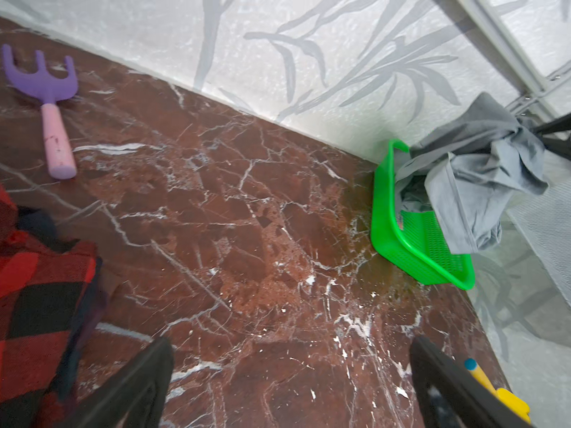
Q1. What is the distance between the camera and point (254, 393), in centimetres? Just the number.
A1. 30.9

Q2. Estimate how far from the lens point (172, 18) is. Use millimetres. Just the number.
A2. 434

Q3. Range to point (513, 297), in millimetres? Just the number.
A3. 645

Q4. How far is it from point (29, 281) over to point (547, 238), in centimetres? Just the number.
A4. 90.8

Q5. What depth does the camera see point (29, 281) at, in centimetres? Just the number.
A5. 20.2

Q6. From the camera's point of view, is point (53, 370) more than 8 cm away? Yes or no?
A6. Yes.

